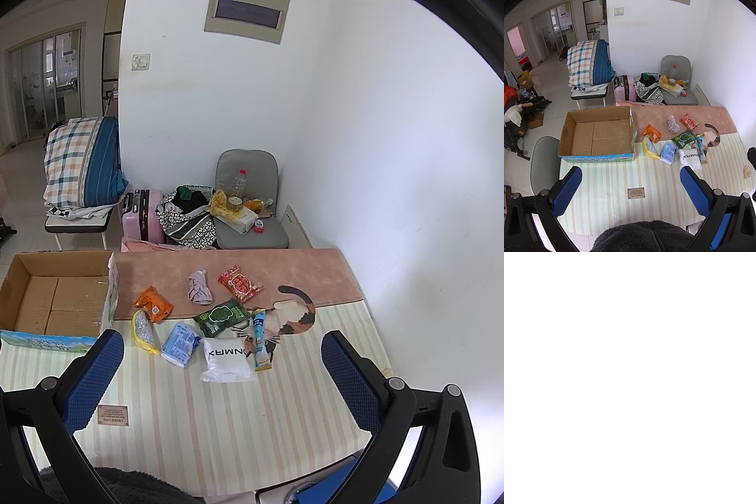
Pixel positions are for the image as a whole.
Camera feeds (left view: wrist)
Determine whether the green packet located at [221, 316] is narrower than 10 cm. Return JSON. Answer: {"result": true}
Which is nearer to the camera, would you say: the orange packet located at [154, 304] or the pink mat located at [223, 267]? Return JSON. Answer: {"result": "orange packet"}
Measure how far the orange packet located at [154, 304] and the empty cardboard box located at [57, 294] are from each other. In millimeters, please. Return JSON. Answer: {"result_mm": 309}
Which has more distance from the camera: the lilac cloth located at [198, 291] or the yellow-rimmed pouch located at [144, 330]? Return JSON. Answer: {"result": "lilac cloth"}
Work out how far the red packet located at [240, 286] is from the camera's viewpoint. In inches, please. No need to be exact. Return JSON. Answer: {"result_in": 27}
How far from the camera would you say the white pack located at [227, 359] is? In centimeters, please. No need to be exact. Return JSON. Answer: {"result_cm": 51}
